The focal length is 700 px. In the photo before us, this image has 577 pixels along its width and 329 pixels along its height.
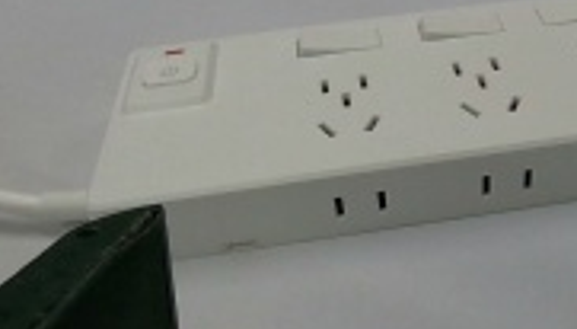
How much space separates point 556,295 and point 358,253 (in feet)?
0.190

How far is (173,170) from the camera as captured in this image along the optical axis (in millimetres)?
210

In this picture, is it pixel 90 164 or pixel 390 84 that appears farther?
pixel 90 164

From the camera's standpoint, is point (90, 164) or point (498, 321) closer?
point (498, 321)

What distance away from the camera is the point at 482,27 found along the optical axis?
24.1 cm

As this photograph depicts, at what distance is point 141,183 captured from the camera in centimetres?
20.8

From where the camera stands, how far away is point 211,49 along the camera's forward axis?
10.12 inches

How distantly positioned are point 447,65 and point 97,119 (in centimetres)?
13.6

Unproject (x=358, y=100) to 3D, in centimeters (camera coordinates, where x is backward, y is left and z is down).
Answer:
(-22.0, -2.3, -2.0)

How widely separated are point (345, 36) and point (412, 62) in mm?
30

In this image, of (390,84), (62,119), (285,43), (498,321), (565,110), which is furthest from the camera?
(62,119)

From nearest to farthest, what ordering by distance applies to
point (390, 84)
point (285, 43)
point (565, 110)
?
point (565, 110) < point (390, 84) < point (285, 43)

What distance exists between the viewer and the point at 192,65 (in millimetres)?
249

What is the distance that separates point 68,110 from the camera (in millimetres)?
289

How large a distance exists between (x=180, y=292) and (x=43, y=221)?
60mm

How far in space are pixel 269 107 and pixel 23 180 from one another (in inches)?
3.65

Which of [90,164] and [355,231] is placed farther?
[90,164]

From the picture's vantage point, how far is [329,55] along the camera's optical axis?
0.243 meters

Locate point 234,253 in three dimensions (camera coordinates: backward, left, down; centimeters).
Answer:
(-21.2, 1.5, 2.7)

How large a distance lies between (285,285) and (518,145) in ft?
0.255

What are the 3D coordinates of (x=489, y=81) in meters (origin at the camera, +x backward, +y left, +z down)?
(-0.216, -0.064, -0.027)

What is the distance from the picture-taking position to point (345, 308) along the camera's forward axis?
188mm

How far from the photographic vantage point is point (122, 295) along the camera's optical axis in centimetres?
8.3
